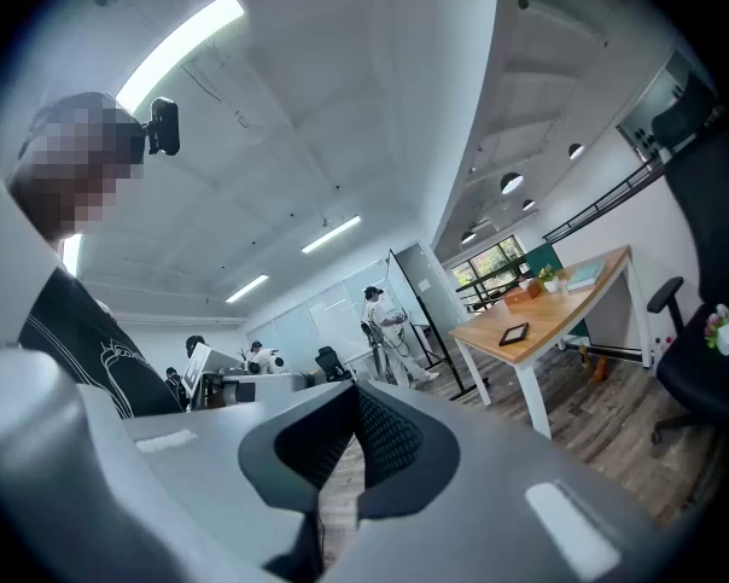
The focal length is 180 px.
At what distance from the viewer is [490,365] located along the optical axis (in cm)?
185.2

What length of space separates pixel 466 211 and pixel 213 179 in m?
6.25

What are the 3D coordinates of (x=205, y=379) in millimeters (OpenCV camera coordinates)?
(-180, 100, 155)

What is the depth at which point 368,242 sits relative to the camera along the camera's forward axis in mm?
4423

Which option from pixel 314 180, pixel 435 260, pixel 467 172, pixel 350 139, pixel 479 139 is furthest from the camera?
pixel 435 260

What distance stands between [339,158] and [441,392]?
379.4cm

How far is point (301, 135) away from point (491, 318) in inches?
121.91

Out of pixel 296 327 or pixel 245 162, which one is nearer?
pixel 245 162

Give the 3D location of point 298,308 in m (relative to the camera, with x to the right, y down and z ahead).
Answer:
(-1.699, 0.436, 4.549)

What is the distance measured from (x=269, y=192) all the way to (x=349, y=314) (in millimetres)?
3022

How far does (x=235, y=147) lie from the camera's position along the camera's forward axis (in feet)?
5.69

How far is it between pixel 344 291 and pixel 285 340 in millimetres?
2032

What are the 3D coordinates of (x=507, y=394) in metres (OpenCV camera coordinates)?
(1.221, 0.866, 1.209)

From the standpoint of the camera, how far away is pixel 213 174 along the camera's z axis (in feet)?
6.14

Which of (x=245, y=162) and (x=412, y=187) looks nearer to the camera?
(x=245, y=162)

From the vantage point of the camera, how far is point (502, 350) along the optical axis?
2.062 ft

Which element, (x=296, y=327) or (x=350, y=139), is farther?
(x=296, y=327)

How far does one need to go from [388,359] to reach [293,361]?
285.6 cm

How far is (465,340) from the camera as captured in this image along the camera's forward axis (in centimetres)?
105.5

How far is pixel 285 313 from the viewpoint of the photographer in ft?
15.05

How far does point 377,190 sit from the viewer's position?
3.69 meters

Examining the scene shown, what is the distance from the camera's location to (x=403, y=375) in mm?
2502

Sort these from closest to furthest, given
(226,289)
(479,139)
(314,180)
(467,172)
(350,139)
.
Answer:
(479,139) < (467,172) < (350,139) < (314,180) < (226,289)
